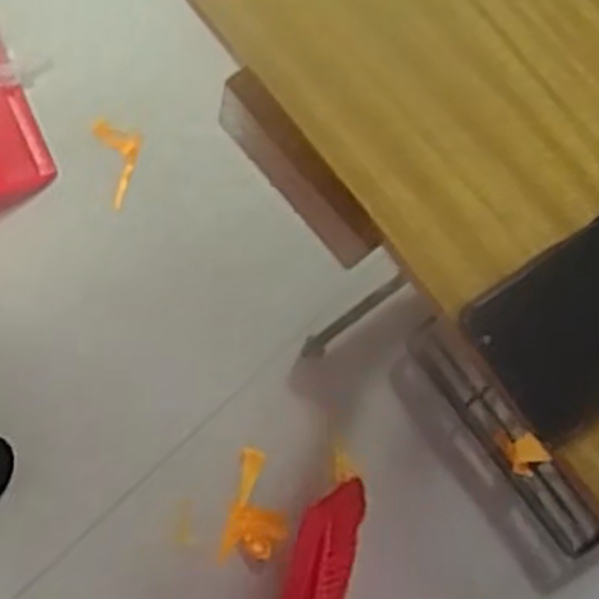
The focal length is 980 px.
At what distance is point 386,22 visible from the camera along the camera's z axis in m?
0.48

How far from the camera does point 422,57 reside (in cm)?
48.6

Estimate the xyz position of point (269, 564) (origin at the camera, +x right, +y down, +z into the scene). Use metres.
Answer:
(-0.036, 0.303, 1.151)

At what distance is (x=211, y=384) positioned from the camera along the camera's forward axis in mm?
1171

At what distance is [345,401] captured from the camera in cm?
117.8

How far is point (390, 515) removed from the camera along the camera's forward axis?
1178 millimetres

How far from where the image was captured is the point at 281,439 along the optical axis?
1175 mm

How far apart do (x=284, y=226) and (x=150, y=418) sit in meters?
0.28

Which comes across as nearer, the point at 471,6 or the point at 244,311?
the point at 471,6

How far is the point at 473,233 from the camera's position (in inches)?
18.70

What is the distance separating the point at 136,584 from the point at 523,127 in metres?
0.82

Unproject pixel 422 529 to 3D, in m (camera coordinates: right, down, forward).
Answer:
(0.144, 0.268, 1.178)

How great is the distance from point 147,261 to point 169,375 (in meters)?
0.14

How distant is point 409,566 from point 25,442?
1.545 ft

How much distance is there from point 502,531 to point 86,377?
0.52 meters

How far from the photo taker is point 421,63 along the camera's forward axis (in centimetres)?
48.6

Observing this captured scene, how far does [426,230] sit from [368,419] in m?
0.72

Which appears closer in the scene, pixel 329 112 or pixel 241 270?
pixel 329 112

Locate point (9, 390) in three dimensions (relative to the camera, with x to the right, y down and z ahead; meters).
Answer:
(-0.343, 0.107, 1.155)

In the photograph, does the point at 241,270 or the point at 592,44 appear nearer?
the point at 592,44

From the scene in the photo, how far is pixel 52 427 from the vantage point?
1152mm
